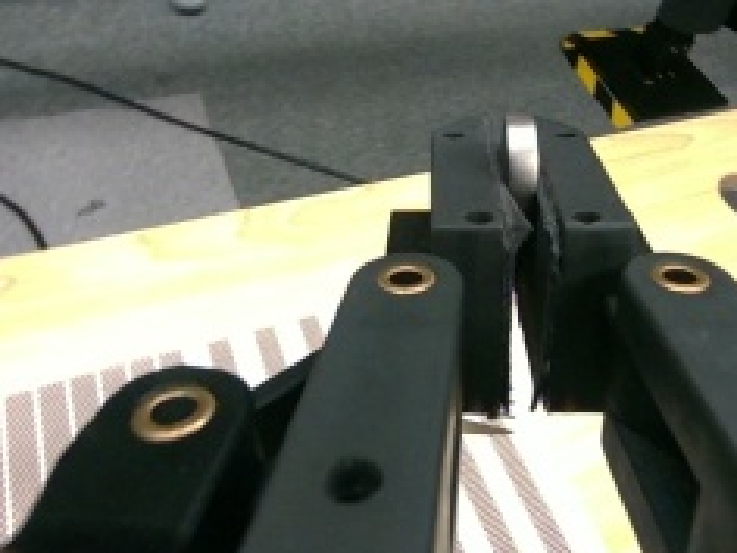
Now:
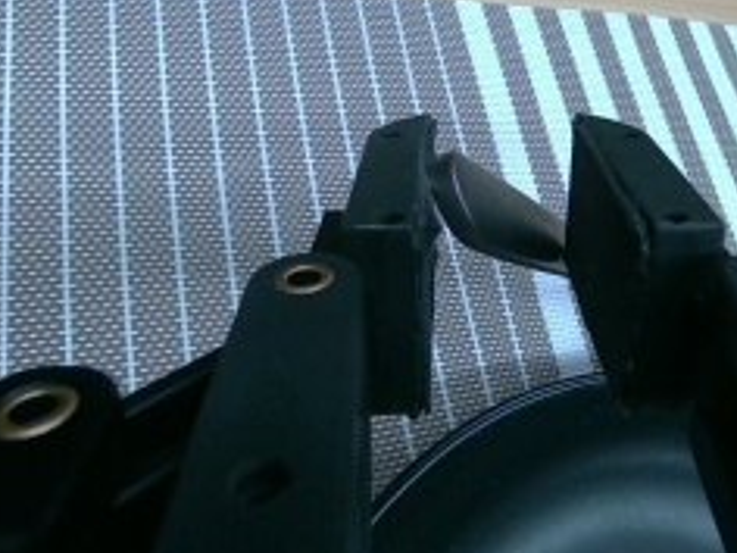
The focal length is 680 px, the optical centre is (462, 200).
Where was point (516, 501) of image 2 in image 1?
out of view
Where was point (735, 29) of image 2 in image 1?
hidden
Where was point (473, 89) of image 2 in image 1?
hidden
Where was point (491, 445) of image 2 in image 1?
out of view
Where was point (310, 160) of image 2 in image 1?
hidden
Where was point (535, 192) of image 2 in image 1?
hidden
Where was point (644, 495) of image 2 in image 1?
out of view
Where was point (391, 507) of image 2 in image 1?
out of view
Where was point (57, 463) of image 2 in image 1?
on the gripper
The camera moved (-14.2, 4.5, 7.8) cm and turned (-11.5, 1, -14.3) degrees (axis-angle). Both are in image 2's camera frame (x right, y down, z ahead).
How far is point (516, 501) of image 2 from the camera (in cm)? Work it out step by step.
Match in image 1: out of view, so can't triangulate
Estimated depth ≈ 16.6 cm
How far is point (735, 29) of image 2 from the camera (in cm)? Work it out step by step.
Match in image 1: hidden, so can't triangulate
Estimated depth ≈ 31.1 cm
